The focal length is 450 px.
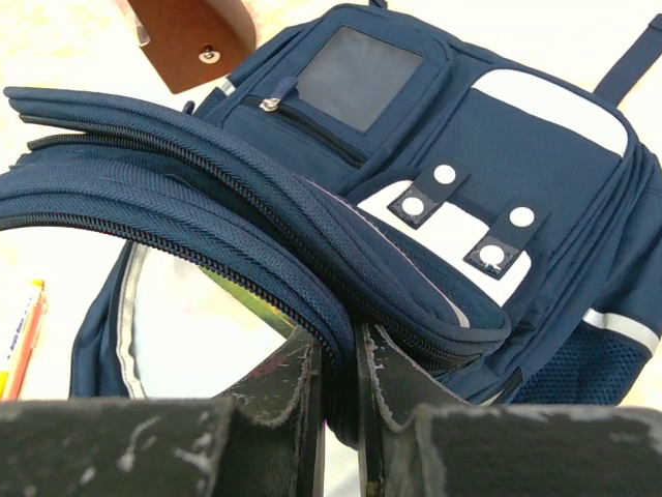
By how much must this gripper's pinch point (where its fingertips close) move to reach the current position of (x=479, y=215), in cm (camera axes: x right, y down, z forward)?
(8.7, -4.2, 12.2)

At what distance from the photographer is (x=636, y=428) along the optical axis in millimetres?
32

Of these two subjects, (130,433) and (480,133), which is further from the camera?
(480,133)

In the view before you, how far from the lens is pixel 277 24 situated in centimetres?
50.3

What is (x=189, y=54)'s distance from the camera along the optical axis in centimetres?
46.8

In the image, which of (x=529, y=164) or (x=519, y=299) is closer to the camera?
(x=519, y=299)

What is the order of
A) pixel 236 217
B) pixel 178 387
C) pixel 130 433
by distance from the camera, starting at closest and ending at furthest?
pixel 130 433, pixel 236 217, pixel 178 387

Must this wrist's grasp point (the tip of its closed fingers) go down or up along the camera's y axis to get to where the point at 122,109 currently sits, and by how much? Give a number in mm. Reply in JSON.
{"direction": "up", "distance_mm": 57}

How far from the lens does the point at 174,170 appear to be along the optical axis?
11.6 cm

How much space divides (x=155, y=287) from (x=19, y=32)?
537 millimetres

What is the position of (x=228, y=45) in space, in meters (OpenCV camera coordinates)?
(-0.105, -0.209, 0.466)

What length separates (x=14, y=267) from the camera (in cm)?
50.0

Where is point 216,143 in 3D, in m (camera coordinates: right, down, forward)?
(-0.028, -0.026, 0.113)

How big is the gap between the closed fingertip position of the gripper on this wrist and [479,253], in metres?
0.138

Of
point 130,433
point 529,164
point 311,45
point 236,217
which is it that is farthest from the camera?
point 311,45

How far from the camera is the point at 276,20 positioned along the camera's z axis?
0.506 meters

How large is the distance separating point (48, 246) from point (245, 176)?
47.6 centimetres

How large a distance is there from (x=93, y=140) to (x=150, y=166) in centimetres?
2.0

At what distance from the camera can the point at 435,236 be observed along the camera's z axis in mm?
264

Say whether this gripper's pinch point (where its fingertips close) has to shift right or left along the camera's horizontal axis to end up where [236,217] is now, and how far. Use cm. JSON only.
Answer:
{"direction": "left", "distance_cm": 2.7}

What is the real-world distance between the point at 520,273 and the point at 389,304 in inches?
6.22

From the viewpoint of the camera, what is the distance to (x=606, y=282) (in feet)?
0.891

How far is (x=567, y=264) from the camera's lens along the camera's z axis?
26.2 centimetres

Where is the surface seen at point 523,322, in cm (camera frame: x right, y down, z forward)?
(11.5, 4.4, 26.0)

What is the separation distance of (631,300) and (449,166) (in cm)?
14.3

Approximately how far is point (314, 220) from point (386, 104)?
0.765 feet

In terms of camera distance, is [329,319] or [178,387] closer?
[329,319]
